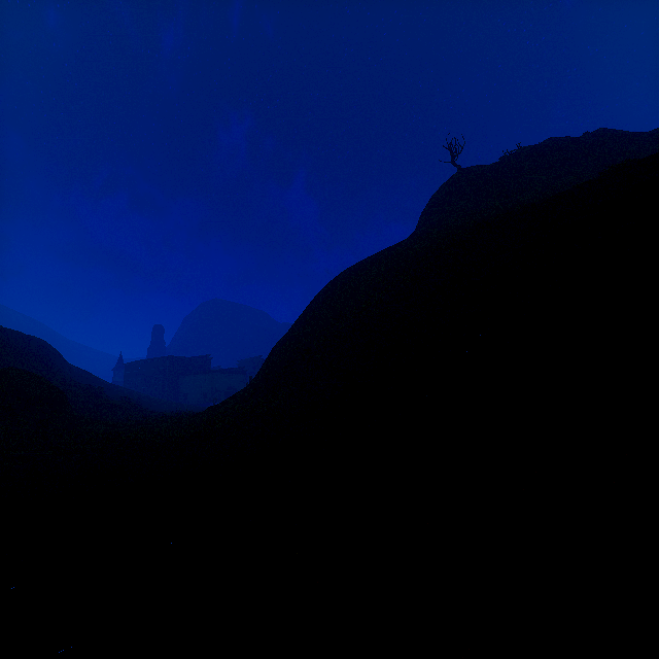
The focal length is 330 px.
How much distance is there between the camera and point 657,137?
25219 mm

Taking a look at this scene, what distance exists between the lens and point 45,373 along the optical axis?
3262 centimetres

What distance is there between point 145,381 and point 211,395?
19.4m

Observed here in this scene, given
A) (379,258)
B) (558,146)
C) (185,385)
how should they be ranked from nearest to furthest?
1. (379,258)
2. (558,146)
3. (185,385)

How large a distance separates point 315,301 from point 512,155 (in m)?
22.0

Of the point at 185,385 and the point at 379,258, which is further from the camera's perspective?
the point at 185,385

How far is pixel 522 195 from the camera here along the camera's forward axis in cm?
2244

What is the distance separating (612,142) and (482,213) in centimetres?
1358

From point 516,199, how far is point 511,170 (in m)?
6.40

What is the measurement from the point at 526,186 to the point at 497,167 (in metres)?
5.34

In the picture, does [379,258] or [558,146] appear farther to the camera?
[558,146]

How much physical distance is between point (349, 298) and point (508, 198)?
14.2m

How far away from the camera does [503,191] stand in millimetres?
24891

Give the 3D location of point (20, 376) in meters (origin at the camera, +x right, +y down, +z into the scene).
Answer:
(-16.57, 2.51, 17.64)

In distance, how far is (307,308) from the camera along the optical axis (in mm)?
23922

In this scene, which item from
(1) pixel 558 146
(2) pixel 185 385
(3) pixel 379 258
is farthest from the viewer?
(2) pixel 185 385

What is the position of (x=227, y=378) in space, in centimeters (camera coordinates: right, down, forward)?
(-2231, 1065, 7175)

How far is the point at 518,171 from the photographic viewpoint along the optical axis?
26.3m

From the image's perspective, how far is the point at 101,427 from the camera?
58.7ft

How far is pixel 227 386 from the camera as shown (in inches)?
2813

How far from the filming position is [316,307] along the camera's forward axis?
885 inches

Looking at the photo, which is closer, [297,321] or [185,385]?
[297,321]

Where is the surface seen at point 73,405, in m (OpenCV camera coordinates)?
(-19.20, 5.68, 24.72)
